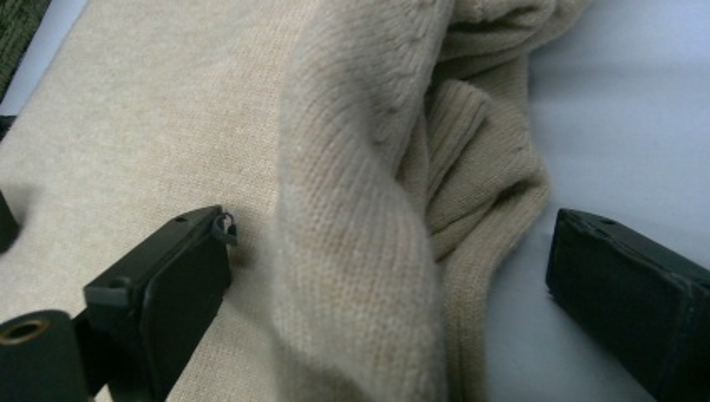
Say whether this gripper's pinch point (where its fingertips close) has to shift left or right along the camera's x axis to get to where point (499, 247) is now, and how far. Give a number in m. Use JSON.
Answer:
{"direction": "right", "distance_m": 0.025}

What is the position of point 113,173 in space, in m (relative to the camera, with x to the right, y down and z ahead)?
(-0.072, -0.008, 0.108)

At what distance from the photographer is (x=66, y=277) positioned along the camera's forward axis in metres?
0.100

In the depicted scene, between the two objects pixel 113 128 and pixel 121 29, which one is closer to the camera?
pixel 113 128

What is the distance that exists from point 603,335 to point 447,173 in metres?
0.044

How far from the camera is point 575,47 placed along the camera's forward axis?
0.109 metres

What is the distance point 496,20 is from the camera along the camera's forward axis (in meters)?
0.082

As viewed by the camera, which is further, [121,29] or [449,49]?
[121,29]

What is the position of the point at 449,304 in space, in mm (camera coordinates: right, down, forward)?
(21, 23, 79)

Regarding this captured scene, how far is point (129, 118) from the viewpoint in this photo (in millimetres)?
112

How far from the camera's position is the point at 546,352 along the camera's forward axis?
0.091 m

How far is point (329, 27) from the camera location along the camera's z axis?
61 millimetres

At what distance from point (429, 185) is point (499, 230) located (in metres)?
0.021

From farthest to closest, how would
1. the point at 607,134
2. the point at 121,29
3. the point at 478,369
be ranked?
the point at 121,29 → the point at 607,134 → the point at 478,369

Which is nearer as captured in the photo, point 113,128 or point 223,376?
point 223,376

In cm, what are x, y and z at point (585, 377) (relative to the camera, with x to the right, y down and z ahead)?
(5.5, 4.3, 8.7)

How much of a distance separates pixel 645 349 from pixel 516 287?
3.8 centimetres

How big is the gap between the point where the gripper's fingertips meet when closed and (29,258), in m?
0.114

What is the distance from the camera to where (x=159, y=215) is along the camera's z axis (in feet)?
0.312

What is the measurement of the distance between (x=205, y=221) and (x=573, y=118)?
0.102 m

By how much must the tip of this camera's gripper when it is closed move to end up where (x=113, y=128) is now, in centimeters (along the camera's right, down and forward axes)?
(-8.5, -2.9, 0.2)

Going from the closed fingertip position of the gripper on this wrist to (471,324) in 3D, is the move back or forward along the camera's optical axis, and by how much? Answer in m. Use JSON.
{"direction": "back", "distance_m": 0.034}

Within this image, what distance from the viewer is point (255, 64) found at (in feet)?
0.313

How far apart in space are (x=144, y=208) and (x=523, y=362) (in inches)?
4.28

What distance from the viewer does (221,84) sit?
0.098 metres

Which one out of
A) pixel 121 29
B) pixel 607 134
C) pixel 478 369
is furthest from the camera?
pixel 121 29
